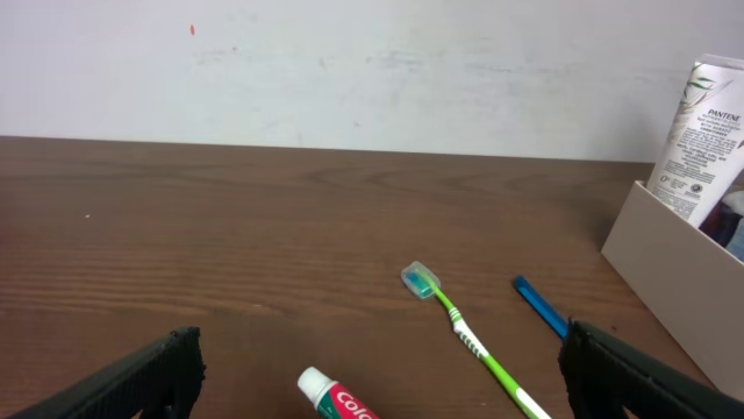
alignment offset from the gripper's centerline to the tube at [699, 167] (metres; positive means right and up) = [0.282, -0.037]
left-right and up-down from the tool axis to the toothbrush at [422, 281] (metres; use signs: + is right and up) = [0.044, -0.136]
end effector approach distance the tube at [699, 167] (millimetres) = 238
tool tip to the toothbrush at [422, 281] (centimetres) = 25.3
